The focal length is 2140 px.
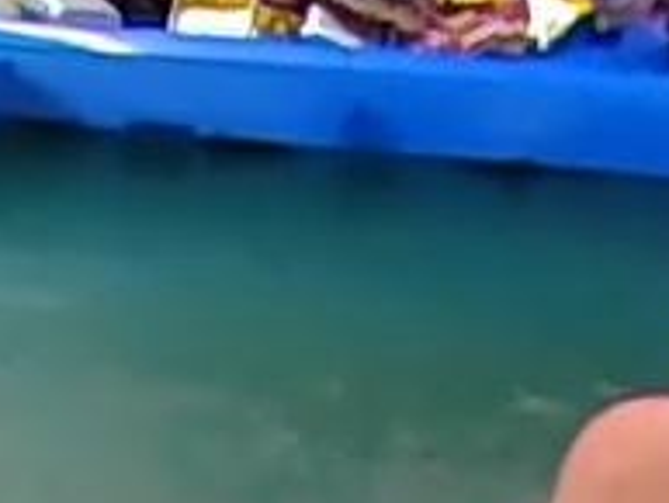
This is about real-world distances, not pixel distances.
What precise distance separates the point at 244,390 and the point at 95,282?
40 mm

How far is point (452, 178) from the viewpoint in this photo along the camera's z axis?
1.507 feet

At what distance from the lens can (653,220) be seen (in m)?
0.461

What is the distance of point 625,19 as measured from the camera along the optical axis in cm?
51.6

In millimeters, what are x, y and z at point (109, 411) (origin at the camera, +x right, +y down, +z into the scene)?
(-37, 27, 354)

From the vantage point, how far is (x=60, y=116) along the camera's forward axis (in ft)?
1.442

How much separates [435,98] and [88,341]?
10.3cm

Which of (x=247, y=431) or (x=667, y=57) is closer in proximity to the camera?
(x=247, y=431)

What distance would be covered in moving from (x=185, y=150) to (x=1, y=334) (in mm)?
92

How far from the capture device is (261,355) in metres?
0.385

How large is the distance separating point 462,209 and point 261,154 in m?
0.044

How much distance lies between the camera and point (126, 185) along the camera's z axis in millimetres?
444

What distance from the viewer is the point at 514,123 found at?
1.474 ft

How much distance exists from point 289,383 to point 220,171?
0.087m

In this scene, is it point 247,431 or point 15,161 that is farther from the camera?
point 15,161

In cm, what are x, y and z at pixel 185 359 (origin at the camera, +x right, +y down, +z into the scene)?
(-2.6, 1.9, 37.9)

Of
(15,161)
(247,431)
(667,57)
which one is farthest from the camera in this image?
(667,57)

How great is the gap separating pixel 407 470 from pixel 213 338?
0.049 meters

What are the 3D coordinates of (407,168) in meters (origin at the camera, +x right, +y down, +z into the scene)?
(0.015, -0.018, 0.458)

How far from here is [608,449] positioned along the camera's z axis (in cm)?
17.8

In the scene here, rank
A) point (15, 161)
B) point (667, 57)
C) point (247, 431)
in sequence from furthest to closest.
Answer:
point (667, 57), point (15, 161), point (247, 431)

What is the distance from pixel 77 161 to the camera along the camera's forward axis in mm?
441
